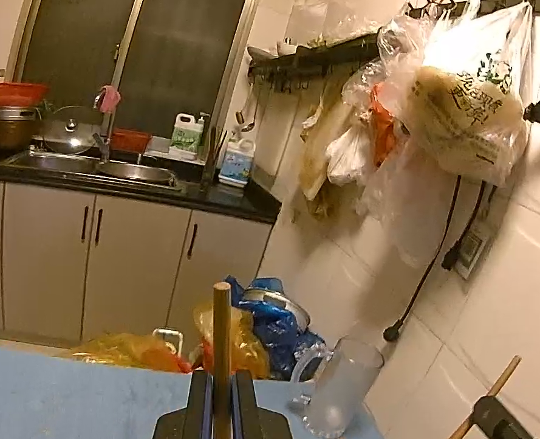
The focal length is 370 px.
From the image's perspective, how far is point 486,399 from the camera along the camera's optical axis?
16.8cm

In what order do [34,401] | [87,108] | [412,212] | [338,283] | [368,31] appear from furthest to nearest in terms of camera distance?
[87,108], [338,283], [368,31], [412,212], [34,401]

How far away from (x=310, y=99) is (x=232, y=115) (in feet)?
1.84

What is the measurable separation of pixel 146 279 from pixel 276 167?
713mm

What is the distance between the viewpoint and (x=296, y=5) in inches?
68.61

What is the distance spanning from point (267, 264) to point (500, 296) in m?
1.05

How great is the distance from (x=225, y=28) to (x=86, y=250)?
53.03 inches

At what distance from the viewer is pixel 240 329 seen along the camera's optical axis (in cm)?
92.4

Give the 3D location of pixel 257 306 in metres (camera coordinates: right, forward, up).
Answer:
(-0.033, 0.996, -0.234)

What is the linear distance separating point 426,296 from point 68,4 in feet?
6.56

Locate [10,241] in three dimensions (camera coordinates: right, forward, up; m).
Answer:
(-0.994, 1.195, -0.046)

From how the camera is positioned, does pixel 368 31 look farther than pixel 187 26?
No

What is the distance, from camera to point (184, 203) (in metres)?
1.39

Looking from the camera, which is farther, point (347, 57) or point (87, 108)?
point (87, 108)

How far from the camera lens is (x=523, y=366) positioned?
1.547ft

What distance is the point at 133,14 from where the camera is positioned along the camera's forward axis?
1.62m

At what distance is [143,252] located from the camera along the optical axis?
1.39m

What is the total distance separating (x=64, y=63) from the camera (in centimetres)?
159.0

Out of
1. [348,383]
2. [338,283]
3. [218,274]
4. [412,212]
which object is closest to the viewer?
[348,383]

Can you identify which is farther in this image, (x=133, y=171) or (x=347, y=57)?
(x=133, y=171)

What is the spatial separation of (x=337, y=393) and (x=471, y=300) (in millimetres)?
318

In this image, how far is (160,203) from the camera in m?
1.36

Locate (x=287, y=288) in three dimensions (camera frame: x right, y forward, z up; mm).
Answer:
(64, 1311, -242)
